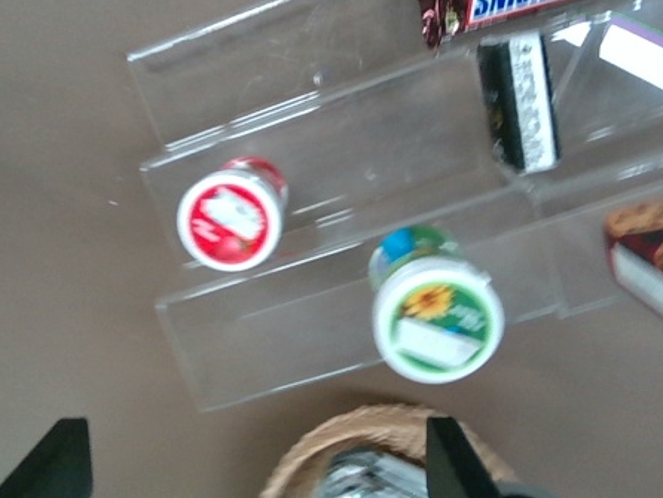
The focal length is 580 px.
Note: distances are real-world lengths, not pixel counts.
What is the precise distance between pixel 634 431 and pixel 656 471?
4.8 cm

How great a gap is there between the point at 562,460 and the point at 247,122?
1.366ft

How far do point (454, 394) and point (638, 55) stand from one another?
0.32 meters

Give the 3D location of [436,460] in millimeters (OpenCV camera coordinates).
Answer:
(23, 46, 129)

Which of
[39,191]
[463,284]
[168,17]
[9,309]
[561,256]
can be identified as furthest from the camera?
[9,309]

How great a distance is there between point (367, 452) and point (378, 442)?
2.2 cm

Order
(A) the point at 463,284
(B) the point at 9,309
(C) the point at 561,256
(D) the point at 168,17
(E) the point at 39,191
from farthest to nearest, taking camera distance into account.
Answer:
(B) the point at 9,309 > (E) the point at 39,191 > (D) the point at 168,17 > (C) the point at 561,256 > (A) the point at 463,284

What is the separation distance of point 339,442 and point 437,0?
352 millimetres

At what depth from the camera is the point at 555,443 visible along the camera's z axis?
539 millimetres

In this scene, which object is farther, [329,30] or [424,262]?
[329,30]

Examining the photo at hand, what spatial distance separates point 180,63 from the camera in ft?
1.46

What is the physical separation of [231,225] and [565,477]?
0.43 metres

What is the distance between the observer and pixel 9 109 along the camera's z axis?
45.5cm

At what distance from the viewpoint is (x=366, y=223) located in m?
0.45

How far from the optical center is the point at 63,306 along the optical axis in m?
0.51

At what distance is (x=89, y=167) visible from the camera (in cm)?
46.9

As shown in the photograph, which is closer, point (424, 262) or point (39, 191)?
point (424, 262)

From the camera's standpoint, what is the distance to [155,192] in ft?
1.56

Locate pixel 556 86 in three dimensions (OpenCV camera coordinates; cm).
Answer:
(17.2, -12.5, 44.4)

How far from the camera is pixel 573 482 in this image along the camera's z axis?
0.55m

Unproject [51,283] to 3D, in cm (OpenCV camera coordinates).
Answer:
(-25.1, 3.1, 49.9)

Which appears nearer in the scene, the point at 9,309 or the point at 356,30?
the point at 356,30

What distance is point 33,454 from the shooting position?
11.8 centimetres
